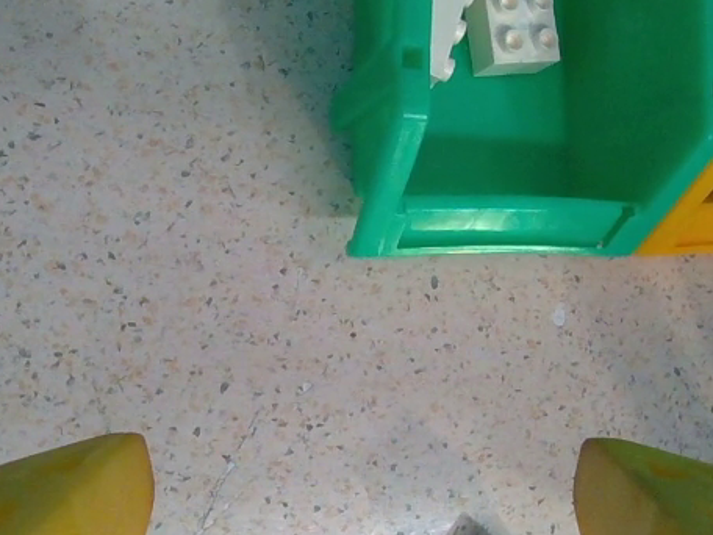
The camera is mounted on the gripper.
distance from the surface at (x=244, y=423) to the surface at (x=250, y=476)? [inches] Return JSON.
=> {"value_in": 0.8}
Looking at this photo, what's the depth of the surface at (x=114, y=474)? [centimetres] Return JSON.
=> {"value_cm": 8.2}
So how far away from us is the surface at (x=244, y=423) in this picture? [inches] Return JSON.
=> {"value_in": 9.2}
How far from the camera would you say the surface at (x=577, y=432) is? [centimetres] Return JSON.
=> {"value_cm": 27.9}
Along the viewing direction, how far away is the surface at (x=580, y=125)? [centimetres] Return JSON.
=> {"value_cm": 26.8}
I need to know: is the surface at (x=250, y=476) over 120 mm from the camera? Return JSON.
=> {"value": true}
